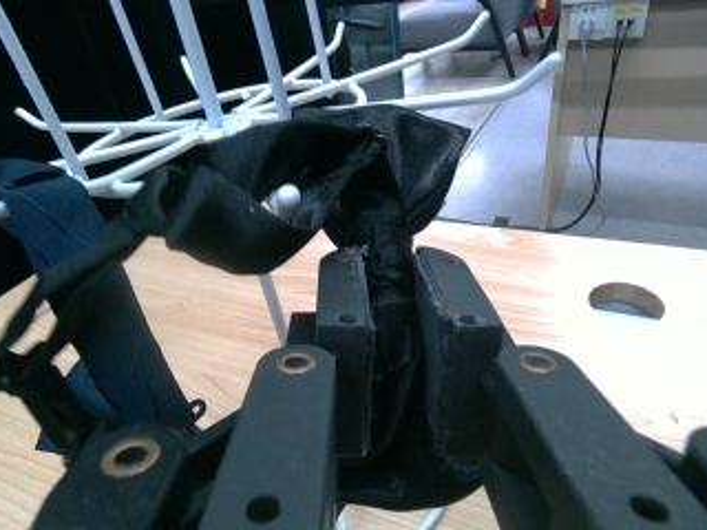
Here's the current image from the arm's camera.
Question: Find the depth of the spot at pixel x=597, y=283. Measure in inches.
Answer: 14.7 inches from the camera.

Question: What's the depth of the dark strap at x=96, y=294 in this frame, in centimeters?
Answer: Around 10.6 centimeters.

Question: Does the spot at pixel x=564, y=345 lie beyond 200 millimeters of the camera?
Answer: Yes.

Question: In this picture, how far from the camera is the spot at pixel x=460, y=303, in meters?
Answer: It's roughly 0.082 meters from the lens.

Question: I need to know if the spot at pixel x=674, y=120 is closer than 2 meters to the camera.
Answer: Yes.

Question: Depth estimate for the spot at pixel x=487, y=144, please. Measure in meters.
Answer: Looks like 2.229 meters.

